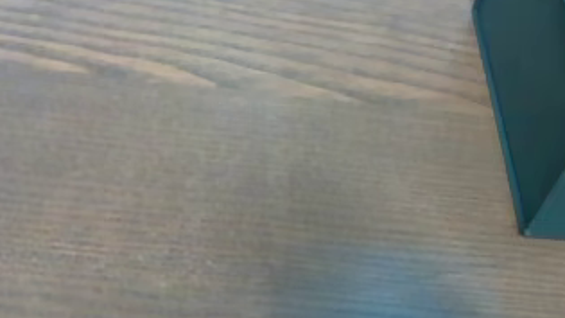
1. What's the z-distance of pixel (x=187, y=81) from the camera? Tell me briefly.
In camera coordinates, pixel (x=187, y=81) has a depth of 12.4 in.
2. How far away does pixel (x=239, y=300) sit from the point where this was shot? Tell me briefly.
Along the camera's viewing axis, pixel (x=239, y=300) is 9.2 in out.
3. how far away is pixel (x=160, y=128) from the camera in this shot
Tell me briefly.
Seen from the camera, pixel (x=160, y=128) lies at a depth of 11.5 in.
